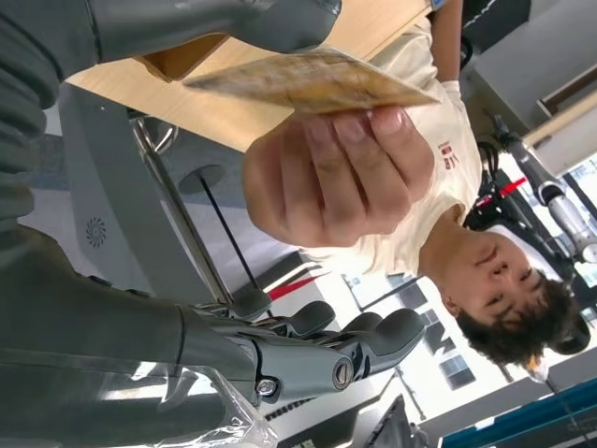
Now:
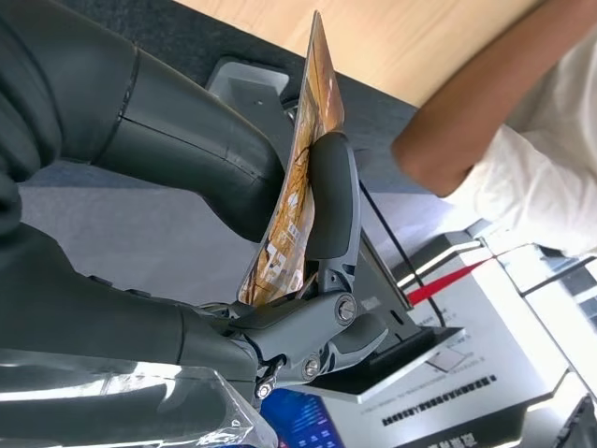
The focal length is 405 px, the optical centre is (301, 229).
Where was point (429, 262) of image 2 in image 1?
[277, 280]
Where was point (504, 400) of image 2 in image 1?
[340, 406]
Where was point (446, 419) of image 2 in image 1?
[287, 430]
